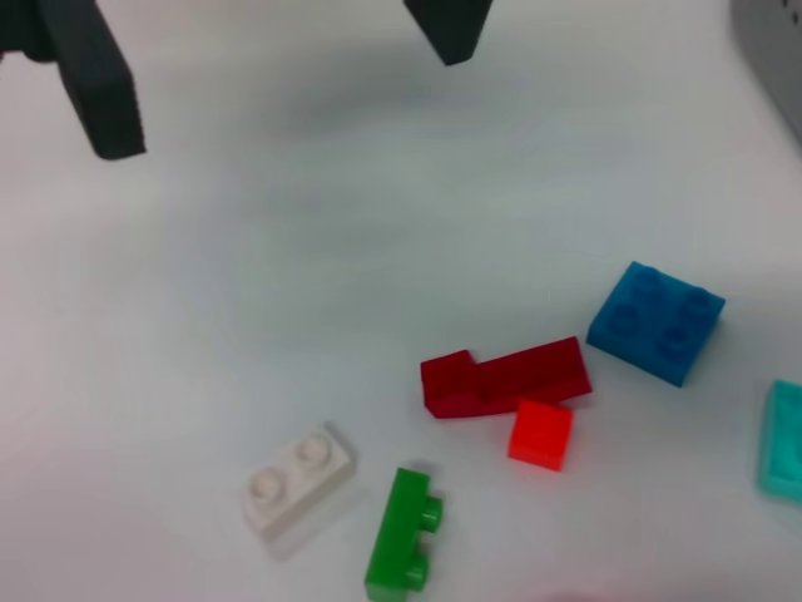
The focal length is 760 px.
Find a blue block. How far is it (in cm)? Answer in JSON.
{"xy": [654, 321], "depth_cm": 23.4}
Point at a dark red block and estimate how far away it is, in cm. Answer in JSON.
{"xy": [501, 378], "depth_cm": 22.6}
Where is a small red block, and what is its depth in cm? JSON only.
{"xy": [543, 433], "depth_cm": 21.6}
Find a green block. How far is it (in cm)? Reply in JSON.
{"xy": [404, 551], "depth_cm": 19.2}
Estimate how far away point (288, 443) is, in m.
0.227
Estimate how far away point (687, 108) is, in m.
0.304
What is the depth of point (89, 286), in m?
0.271
